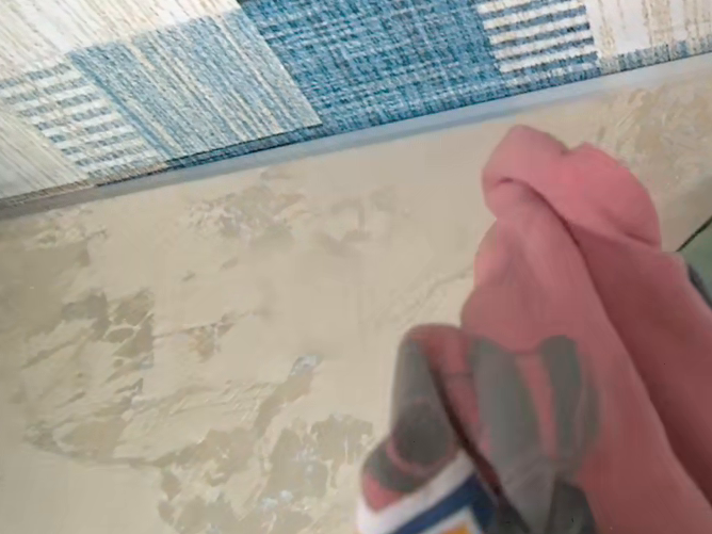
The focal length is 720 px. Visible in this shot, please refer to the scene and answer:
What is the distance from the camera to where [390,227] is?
0.474 m

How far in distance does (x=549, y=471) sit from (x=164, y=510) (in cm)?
40.5

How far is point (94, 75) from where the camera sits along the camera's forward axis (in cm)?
53.5

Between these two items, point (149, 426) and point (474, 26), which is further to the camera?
point (149, 426)

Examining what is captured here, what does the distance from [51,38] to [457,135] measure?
0.875ft

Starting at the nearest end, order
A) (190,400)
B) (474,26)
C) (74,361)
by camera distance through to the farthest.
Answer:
1. (474,26)
2. (190,400)
3. (74,361)

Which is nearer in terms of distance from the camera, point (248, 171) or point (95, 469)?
point (95, 469)

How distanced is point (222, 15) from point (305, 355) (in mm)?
206

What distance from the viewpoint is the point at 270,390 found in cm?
46.5

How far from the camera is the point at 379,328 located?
0.447 metres

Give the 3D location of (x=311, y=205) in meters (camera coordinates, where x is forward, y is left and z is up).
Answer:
(0.512, 0.026, 0.041)

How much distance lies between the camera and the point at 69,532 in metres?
0.487

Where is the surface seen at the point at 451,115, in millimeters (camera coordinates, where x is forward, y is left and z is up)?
(508, -68, 101)

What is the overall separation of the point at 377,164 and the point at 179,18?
0.498ft

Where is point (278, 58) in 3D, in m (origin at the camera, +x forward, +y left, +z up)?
(0.501, 0.050, 0.134)

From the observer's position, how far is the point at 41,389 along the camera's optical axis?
54.4 centimetres

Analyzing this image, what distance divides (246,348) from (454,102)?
8.10 inches

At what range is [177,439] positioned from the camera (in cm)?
48.0

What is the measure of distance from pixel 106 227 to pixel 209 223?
0.088 metres

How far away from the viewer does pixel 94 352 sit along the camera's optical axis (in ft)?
1.769

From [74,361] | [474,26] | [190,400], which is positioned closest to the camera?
[474,26]

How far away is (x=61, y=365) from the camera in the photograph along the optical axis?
0.547 m
